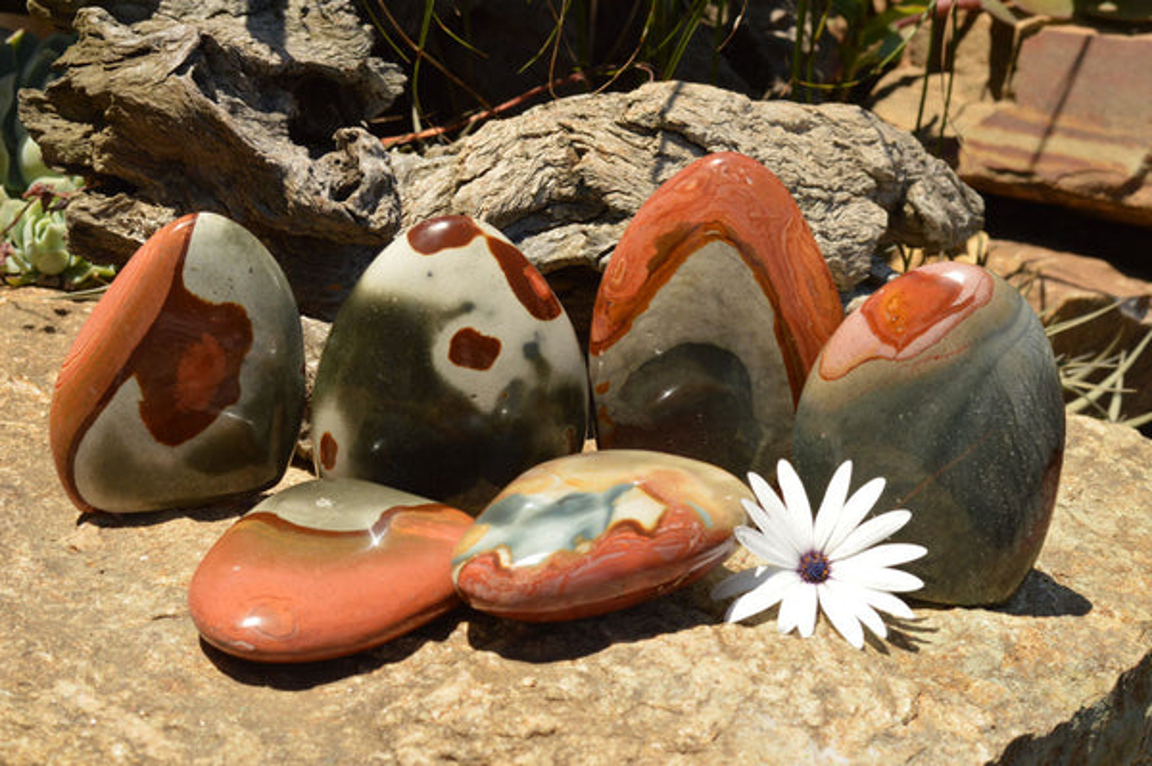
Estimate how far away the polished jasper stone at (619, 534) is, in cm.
62.3
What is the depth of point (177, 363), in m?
0.679
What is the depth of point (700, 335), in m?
0.686
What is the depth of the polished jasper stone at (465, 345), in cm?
67.0
